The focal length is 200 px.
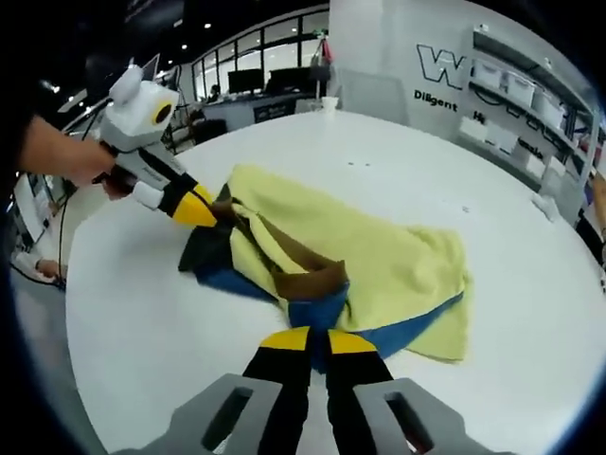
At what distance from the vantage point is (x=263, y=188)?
24.9 centimetres

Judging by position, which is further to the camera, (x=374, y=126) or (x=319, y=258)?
(x=374, y=126)

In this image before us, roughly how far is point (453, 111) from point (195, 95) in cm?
645.1

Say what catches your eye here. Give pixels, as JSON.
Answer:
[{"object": "wall sign", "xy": [438, 78]}]

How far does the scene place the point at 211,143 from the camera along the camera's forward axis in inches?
19.90

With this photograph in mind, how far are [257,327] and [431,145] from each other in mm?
698

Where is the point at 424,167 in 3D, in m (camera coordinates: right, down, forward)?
(0.249, -0.159, 0.383)

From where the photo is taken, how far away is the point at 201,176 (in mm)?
340

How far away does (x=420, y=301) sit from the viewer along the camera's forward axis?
14.7cm

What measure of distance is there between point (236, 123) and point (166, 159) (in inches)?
87.69

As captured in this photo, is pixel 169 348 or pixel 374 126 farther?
pixel 374 126

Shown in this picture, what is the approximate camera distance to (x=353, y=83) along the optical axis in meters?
0.848

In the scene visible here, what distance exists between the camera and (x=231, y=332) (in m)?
0.143

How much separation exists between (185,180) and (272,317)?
0.171 m

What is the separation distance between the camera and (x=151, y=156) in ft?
0.506

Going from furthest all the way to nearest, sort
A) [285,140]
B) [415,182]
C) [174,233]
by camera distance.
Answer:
[285,140] > [415,182] > [174,233]

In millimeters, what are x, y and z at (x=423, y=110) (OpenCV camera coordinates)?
(1267, -1472, 1717)

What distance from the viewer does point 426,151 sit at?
0.475 metres
